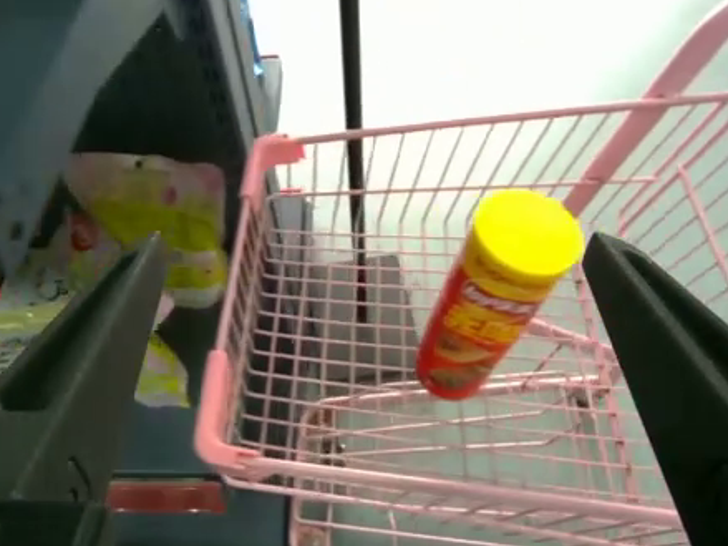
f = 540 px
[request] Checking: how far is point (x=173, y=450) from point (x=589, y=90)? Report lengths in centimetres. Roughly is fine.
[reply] 170 centimetres or so.
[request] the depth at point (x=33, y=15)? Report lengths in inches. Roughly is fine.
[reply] 10 inches from the camera.
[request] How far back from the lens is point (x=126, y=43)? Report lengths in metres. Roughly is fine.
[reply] Maybe 0.30 metres.
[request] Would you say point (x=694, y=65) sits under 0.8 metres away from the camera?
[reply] Yes
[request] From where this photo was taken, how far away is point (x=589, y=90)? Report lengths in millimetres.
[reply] Roughly 1755 millimetres from the viewpoint.
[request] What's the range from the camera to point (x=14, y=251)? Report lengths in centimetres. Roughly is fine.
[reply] The depth is 19 centimetres.
